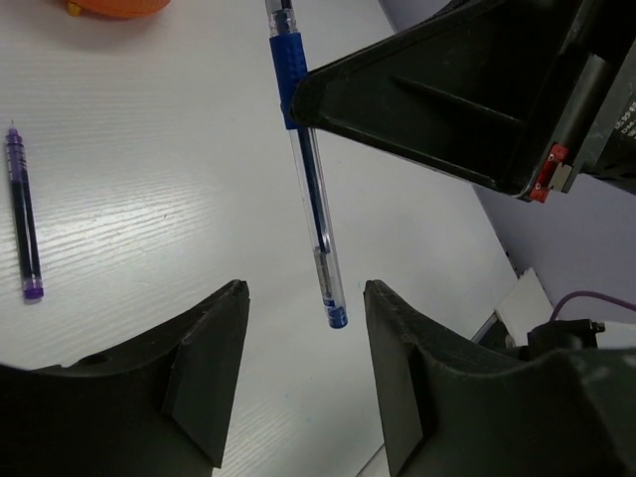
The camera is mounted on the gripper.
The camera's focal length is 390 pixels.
[request] can u tell if the dark purple pen @ 22,214 is left or right of gripper
[reply] Left.
[request] What's the along-axis gap between the gripper tips and the dark purple pen @ 22,214?
[reply] Roughly 8.5 centimetres.
